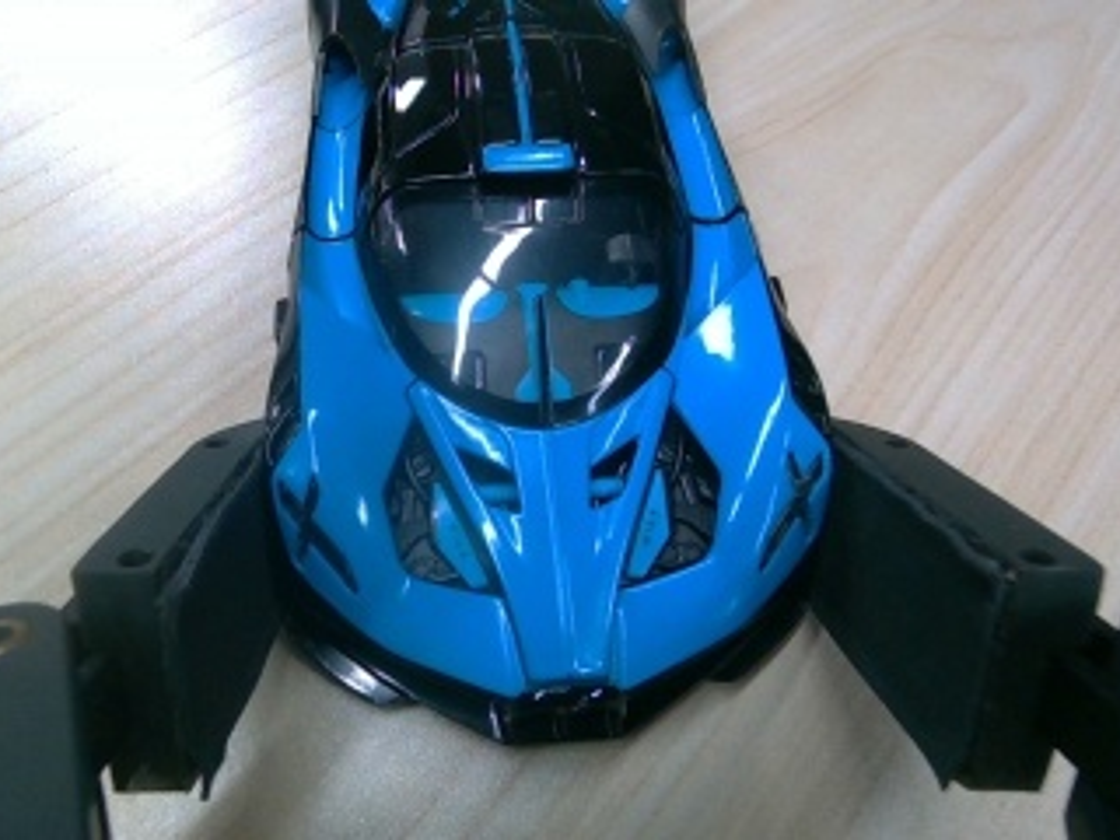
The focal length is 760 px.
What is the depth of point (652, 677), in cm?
7.5
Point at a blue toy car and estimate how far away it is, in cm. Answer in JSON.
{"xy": [551, 467], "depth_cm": 7.9}
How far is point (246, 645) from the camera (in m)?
0.076
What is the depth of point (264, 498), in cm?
8.1
